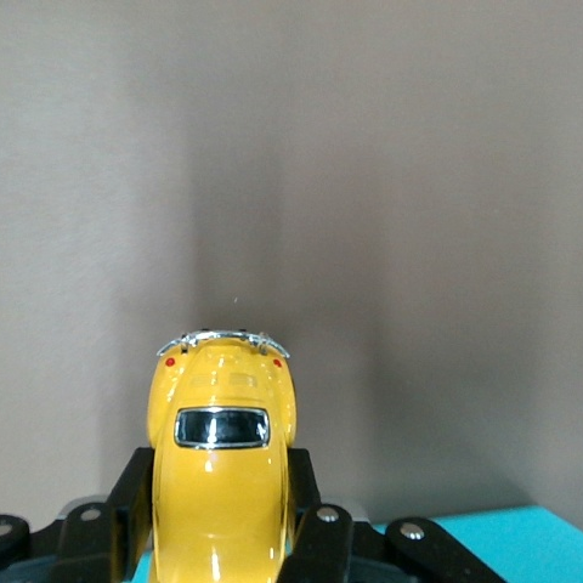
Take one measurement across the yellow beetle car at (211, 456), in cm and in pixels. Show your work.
Actual size ≈ 3.7 cm
Opposite edges: (154, 456), (287, 456)
Apparent size = 287 − 154 = 133 px
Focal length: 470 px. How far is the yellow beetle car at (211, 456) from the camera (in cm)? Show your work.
Distance from the camera = focal length × actual size / apparent size = 470 × 3.7 / 133 = 13.1 cm
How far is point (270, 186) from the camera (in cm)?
25.7
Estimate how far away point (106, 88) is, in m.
0.236
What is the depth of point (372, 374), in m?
0.283
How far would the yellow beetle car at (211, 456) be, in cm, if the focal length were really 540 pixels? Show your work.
Distance from the camera = focal length × actual size / apparent size = 540 × 3.7 / 133 = 15.0 cm
